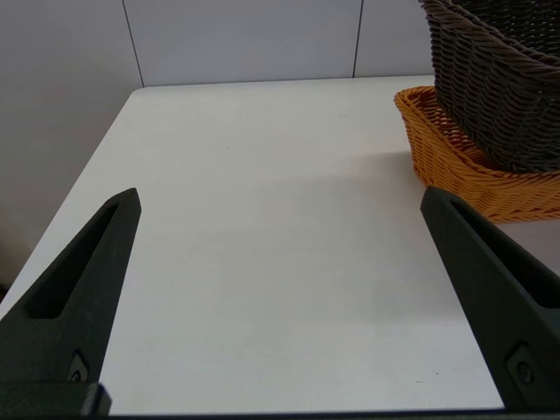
depth from camera for the spot at 34,328
Answer in a sentence.
It's roughly 0.068 m from the lens.
depth check: the spot at 143,375 beyond the white table located at 259,233?
no
Tell me the distance between the camera and the spot at 303,205. Answer in a sentence.
It's about 0.436 m away.
Assess if the spot at 339,289 is at a larger distance from the camera than the spot at 140,22.
no
